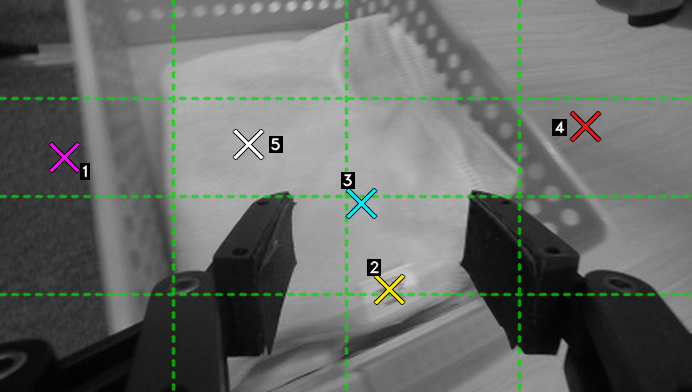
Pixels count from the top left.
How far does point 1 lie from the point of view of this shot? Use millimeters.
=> 887 millimetres.
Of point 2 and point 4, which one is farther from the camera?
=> Point 4.
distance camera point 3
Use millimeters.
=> 191 millimetres.
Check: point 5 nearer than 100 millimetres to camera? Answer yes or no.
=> No.
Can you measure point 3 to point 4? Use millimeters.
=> 280 millimetres.
